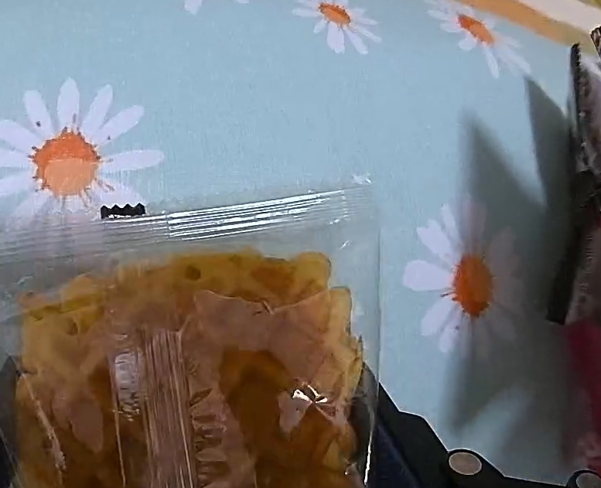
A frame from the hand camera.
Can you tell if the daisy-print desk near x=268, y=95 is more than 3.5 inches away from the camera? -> Yes
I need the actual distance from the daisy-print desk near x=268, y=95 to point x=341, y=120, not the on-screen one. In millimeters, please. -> About 27 millimeters
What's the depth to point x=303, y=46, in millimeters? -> About 160 millimeters
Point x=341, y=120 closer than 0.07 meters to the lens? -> No
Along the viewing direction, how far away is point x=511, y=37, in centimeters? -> About 22.7 centimeters
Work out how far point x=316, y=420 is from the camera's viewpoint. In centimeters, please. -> About 9.5 centimeters
